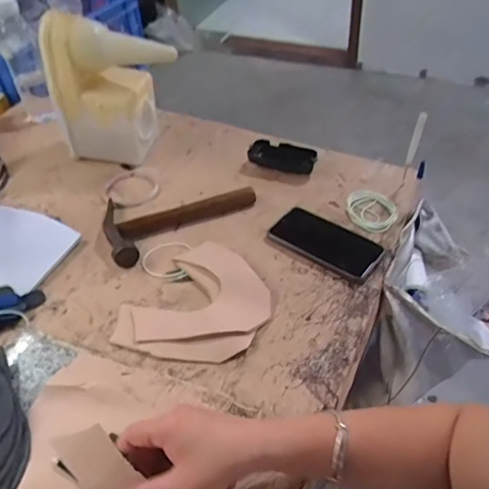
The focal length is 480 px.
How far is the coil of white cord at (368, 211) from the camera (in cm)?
72.7
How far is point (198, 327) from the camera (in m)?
0.591
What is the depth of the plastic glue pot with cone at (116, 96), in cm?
75.1
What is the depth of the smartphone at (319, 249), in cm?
66.5
